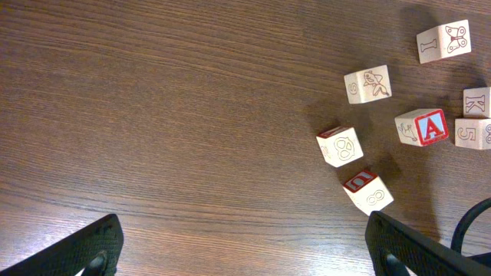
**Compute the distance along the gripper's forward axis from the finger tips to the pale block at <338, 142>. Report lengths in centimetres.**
The axial distance from the jaws to the pale block at <338, 142> is 14.1 cm.

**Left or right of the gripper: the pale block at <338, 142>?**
The lateral correction needed for the pale block at <338, 142> is to the right.

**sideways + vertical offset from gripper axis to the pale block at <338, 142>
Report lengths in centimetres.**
To line the gripper up with the pale block at <338, 142> in its own frame, it should move 8.8 cm to the right and 3.5 cm down.

